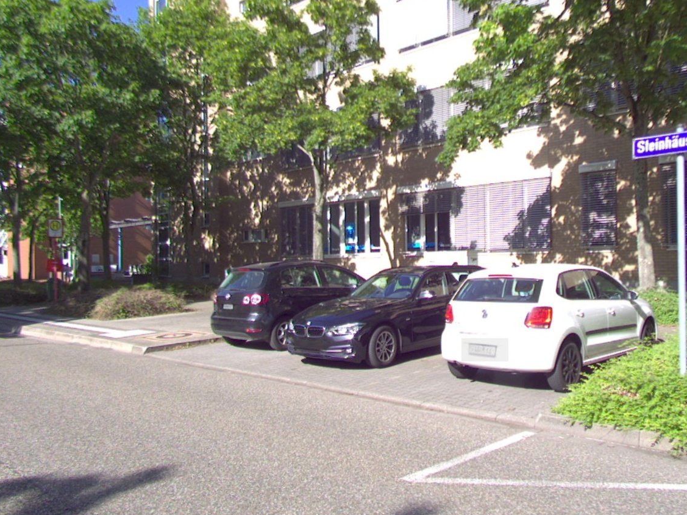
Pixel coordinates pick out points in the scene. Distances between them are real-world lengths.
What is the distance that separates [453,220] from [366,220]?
454cm

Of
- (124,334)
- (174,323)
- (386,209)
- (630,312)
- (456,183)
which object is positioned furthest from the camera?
(386,209)

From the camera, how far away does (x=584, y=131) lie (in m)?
18.0

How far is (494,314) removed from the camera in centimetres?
694

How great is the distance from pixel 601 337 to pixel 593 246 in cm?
1142

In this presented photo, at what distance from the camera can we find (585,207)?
17939 mm

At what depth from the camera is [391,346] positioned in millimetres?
9118

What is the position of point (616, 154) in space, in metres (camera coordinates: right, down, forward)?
(8.06, -2.96, 17.30)

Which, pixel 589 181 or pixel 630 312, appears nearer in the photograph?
pixel 630 312

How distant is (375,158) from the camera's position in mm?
24501

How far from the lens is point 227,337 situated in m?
11.3

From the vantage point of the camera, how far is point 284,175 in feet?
94.8

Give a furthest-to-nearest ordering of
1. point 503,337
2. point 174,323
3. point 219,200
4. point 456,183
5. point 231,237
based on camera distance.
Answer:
point 231,237 > point 219,200 > point 456,183 > point 174,323 > point 503,337

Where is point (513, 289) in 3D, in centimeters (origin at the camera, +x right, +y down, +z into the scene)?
(196, 36, 686)

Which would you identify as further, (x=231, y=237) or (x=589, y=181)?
(x=231, y=237)

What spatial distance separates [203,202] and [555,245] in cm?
1547

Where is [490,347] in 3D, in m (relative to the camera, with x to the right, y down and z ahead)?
(1.74, 1.03, 7.07)

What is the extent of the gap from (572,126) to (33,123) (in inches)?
658

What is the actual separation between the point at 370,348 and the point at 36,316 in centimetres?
1558

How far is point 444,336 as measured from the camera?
7559 mm

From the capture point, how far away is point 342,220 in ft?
85.9

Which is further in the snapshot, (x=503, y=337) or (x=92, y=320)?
(x=92, y=320)

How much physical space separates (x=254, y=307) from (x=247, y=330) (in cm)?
48
